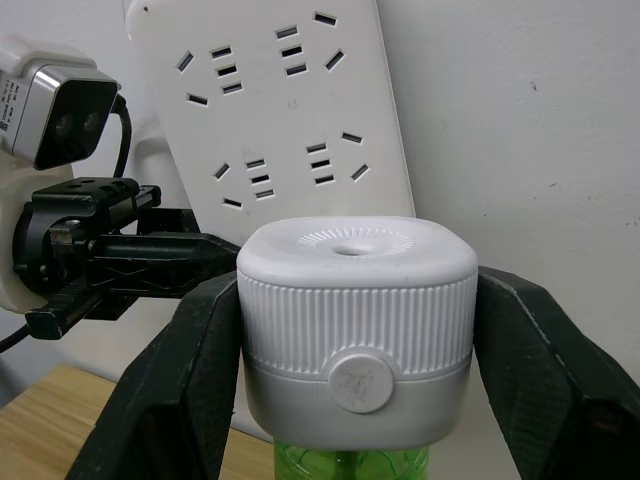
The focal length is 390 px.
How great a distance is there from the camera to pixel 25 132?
0.457 ft

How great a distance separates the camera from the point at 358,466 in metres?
0.087

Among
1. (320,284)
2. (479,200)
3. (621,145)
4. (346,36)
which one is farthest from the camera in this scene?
(479,200)

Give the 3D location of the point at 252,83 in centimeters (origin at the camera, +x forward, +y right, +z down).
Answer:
(12.6, -2.2, -5.0)

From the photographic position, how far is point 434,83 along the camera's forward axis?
0.166 m

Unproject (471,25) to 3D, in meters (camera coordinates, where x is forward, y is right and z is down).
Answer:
(0.150, 0.059, -0.083)

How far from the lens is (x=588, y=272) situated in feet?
0.576

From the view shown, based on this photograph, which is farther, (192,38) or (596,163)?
(596,163)

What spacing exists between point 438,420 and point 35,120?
16.1 cm

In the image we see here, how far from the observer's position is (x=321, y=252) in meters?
0.088

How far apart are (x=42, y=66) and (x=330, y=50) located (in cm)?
10.2

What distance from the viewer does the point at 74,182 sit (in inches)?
6.48

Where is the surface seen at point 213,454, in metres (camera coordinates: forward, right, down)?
(0.070, -0.019, 0.039)

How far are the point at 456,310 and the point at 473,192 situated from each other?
0.116m

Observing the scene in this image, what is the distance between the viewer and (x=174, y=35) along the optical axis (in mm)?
120

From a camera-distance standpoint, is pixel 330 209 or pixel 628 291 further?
pixel 628 291

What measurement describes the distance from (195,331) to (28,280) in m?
0.122

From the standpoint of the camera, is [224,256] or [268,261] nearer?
[268,261]

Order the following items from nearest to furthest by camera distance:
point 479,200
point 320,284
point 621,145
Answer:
1. point 320,284
2. point 621,145
3. point 479,200

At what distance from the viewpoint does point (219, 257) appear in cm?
14.3

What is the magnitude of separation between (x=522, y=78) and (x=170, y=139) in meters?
0.137

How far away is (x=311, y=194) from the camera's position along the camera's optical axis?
14.0cm

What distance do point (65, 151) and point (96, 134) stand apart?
1.9 cm
